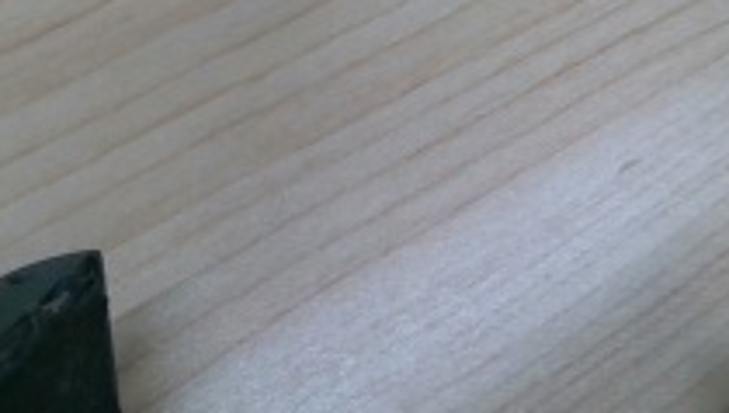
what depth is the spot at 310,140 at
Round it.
About 5 inches
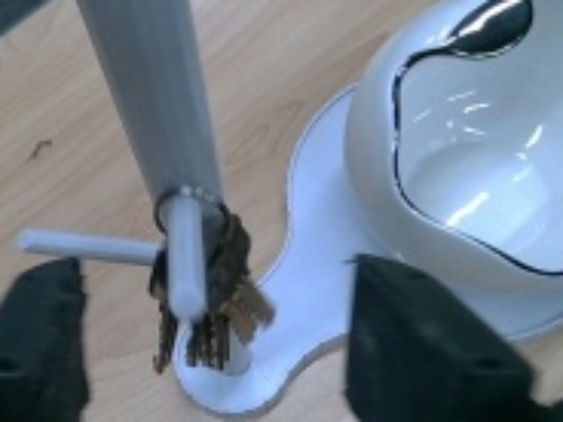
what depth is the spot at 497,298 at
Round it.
About 13 inches
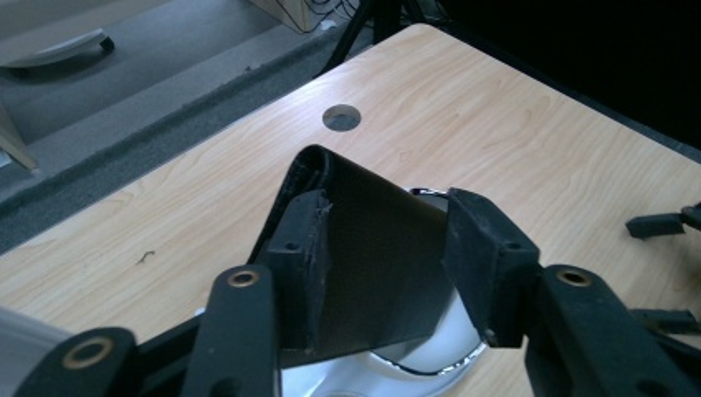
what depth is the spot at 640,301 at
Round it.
About 13 inches
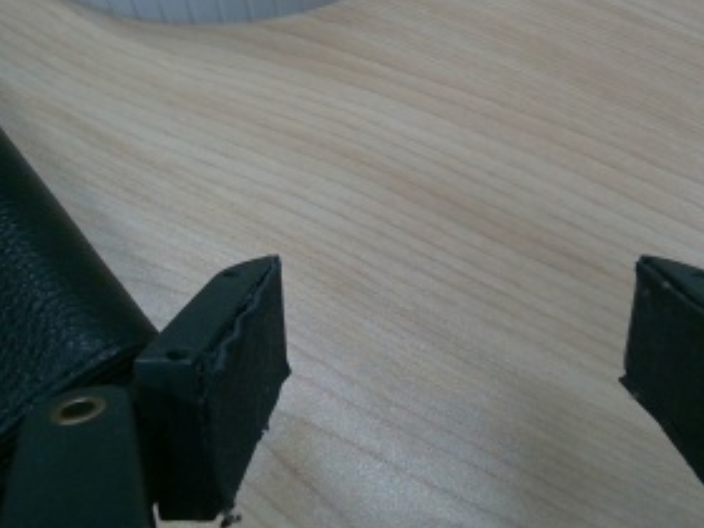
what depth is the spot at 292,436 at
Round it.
About 5 inches
